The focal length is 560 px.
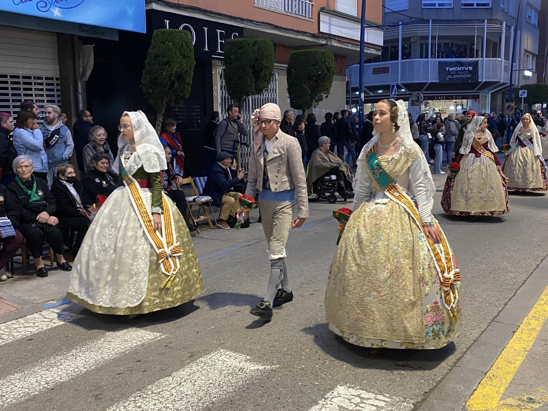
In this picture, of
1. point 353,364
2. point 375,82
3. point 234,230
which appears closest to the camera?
point 353,364

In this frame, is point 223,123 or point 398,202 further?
point 223,123

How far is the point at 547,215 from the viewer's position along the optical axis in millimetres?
9859

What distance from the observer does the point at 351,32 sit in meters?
18.9

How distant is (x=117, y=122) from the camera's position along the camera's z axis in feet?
40.5

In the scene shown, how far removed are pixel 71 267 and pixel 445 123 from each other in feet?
50.5

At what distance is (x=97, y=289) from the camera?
192 inches

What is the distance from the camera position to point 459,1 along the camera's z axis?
134ft

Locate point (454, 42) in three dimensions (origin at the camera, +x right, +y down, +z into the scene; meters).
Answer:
(13.88, -12.52, 42.66)

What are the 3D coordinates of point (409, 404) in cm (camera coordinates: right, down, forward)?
(83, 122, 340)

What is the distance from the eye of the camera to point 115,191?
17.1 ft

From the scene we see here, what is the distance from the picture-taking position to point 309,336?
4.54m

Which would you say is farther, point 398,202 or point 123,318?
point 123,318

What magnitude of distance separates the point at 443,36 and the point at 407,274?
42.4 m

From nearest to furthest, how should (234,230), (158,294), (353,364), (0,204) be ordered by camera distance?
(353,364), (158,294), (0,204), (234,230)

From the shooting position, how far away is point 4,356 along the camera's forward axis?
4.33 m

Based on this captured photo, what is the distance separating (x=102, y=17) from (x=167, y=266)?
700 cm

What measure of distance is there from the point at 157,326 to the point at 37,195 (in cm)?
289

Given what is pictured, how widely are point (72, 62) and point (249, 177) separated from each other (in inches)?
297

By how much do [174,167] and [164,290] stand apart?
20.1ft

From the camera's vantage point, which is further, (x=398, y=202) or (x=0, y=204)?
(x=0, y=204)

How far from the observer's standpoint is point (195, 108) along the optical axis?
1423 cm

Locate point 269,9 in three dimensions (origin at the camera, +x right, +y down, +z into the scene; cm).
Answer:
(-12, -531, 1506)
